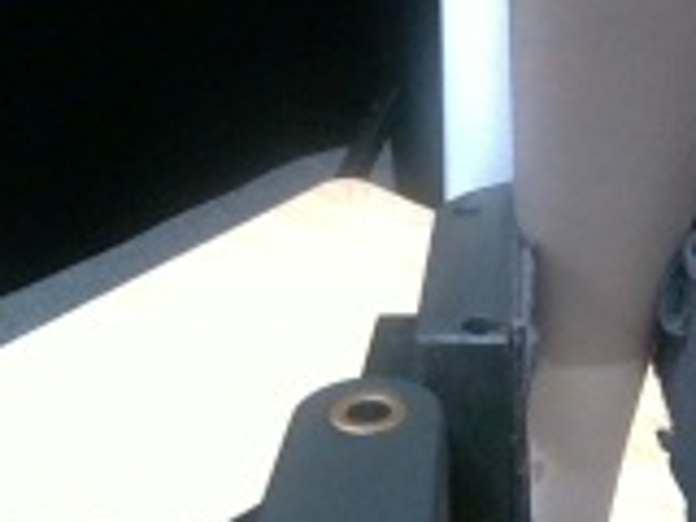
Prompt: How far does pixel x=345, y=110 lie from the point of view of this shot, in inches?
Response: 71.6

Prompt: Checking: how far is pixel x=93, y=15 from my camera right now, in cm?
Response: 144.5

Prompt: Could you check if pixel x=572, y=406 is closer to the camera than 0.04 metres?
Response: no

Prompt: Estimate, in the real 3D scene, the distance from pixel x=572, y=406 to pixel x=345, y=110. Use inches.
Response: 68.7

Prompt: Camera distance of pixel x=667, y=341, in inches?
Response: 3.7

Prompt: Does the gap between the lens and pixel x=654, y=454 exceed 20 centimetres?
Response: yes

